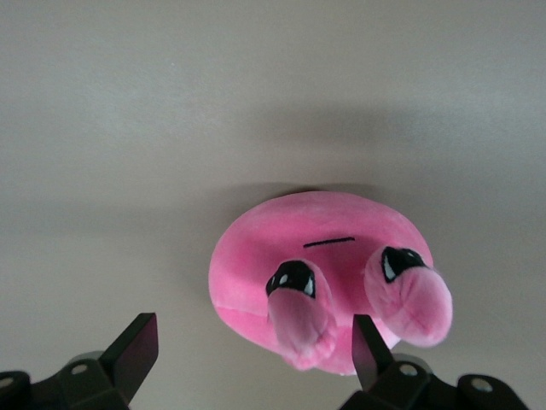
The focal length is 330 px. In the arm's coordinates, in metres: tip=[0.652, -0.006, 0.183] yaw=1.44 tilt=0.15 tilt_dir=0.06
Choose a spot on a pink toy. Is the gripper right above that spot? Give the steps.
Pink toy: at (296, 286)
Going straight down, the gripper lands at: (257, 273)
Gap right in the picture ~ 0.023 m
Gap up in the picture ~ 0.015 m (measured parallel to the ground, though from here the point appears below the landing spot)
Picture right, in the arm's axes = (cos(yaw), sin(yaw)) = (cos(1.44), sin(1.44)) = (0.130, 0.991)
Picture up, in the arm's axes = (-sin(yaw), cos(yaw)) = (-0.991, 0.130)
Move = gap right * picture right + gap up * picture up = 0.023 * (0.130, 0.991) + 0.015 * (-0.991, 0.130) = (-0.012, 0.025) m
Target = tip + move = (0.652, -0.006) + (-0.012, 0.025) = (0.640, 0.019) m
Length of the move = sqrt((-0.012)**2 + 0.025**2) = 0.028 m
Lined up (within 0.02 m)? 0.028 >= 0.02, so no
